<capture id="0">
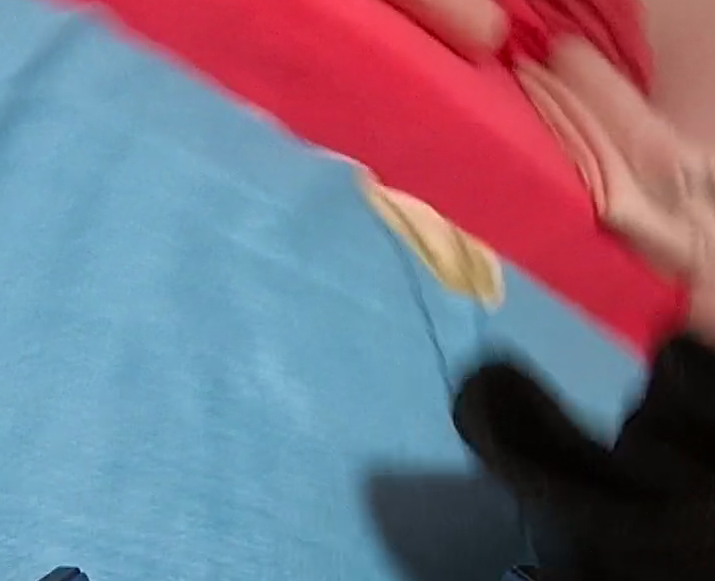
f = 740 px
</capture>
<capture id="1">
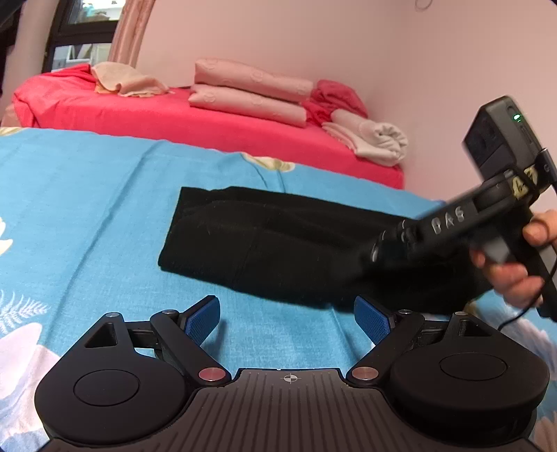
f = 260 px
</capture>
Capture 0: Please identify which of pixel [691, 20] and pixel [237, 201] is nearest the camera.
pixel [237, 201]
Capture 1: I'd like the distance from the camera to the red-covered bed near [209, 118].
80.8 centimetres
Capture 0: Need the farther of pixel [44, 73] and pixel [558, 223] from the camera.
pixel [558, 223]
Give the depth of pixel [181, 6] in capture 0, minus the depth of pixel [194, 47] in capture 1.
-44.6 centimetres
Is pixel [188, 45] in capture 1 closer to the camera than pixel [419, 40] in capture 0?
no
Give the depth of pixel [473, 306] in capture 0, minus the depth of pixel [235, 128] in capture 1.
-46.9 centimetres
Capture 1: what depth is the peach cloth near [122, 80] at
80.2 centimetres
